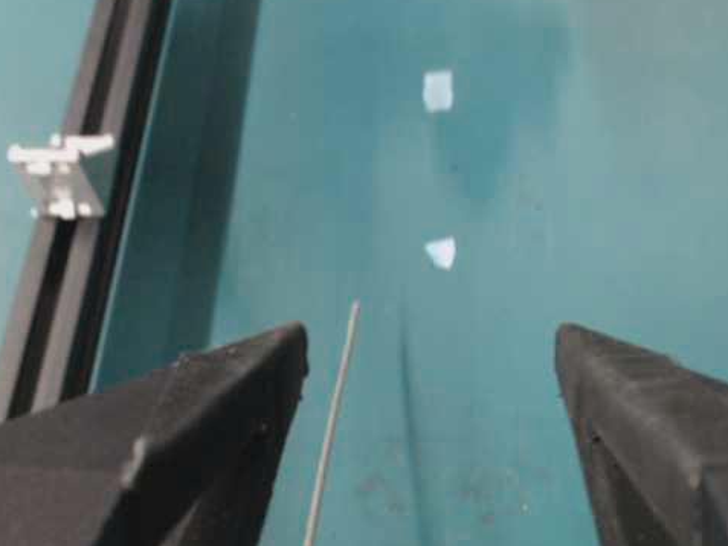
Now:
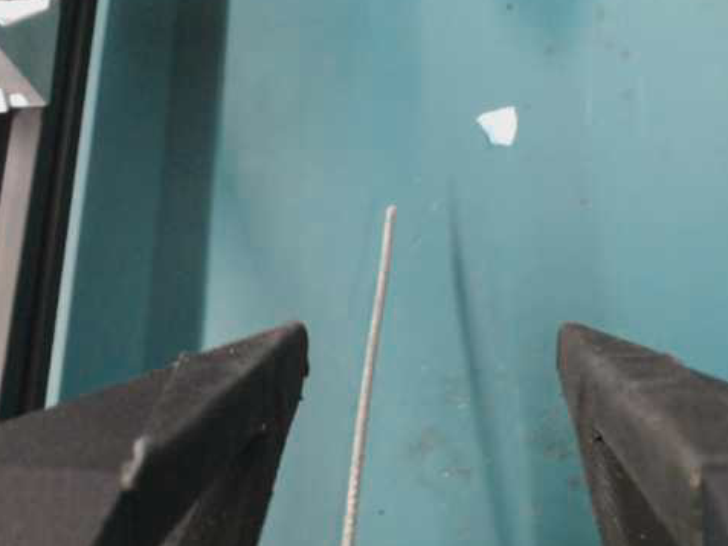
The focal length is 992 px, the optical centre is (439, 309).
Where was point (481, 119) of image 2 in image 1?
[427, 248]
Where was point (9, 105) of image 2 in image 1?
[77, 214]
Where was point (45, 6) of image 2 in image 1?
[110, 144]
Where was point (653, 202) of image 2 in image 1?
[554, 314]
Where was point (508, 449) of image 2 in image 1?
[435, 491]
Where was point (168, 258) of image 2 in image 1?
[180, 339]
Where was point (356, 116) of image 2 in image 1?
[332, 241]
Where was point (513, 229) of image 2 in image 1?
[447, 329]
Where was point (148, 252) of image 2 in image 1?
[165, 334]
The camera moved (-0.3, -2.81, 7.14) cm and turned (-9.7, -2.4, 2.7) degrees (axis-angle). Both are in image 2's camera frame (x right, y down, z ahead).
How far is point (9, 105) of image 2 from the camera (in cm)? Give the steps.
In image 1: (77, 214)
Lens distortion: small
Corrected for the turn = (77, 214) rotated by (9.7, 2.4, -2.7) degrees = (105, 60)
Parallax in x = 105 - 9 = 96 px
Pixels from centre = 105 - 439 = -334 px
Depth = (focal length * move right - pixels from centre * move ahead) / parallax = (992 * (-0.3) - (-334) * 7.14) / 96 = (-297.6 - (-2384.76)) / 96 = 2087.16 / 96 = 21.7 cm
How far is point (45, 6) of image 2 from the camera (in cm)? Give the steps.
In image 1: (110, 144)
Lens distortion: small
Corrected for the turn = (110, 144) rotated by (9.7, 2.4, -2.7) degrees = (131, -16)
Parallax in x = 131 - 45 = 86 px
Pixels from centre = 131 - 439 = -308 px
Depth = (focal length * move right - pixels from centre * move ahead) / parallax = (992 * (-0.3) - (-308) * 7.14) / 86 = (-297.6 - (-2199.12)) / 86 = 1901.52 / 86 = 22.1 cm
